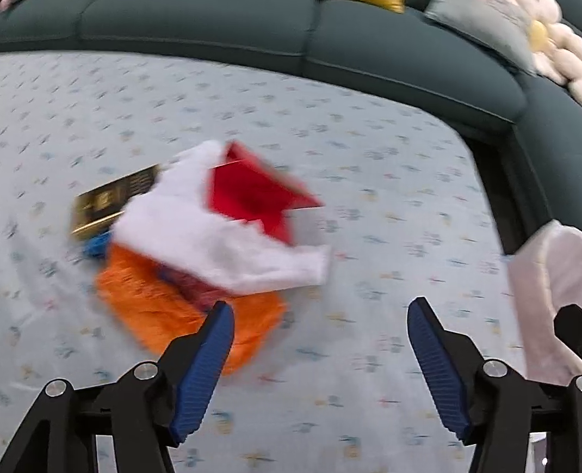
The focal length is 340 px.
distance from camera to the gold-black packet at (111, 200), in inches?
11
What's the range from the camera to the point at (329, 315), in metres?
0.28
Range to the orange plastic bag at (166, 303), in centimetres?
23
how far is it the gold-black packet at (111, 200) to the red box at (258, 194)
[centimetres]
14
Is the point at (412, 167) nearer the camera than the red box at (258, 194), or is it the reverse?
red box at (258, 194)
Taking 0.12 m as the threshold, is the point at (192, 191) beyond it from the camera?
Yes
